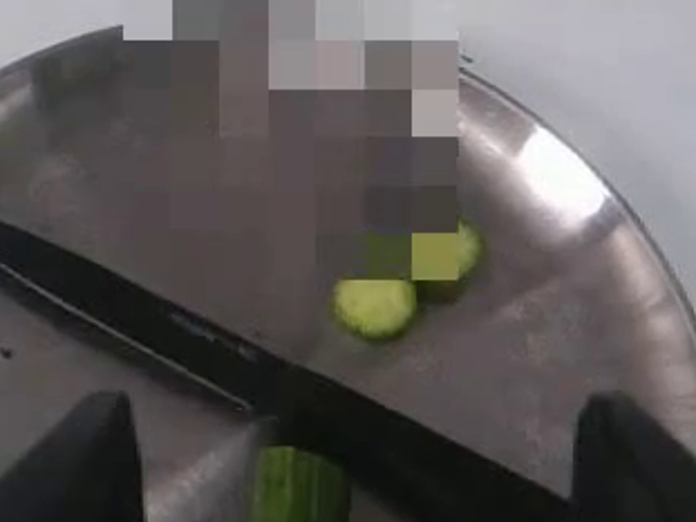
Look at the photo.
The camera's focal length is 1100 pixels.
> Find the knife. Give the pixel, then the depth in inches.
(238, 355), 12.6 inches
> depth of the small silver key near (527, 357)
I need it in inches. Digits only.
no small silver key in this image
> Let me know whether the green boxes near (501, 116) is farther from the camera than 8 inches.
can't see any green boxes
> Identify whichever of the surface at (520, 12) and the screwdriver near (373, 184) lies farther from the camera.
not in view
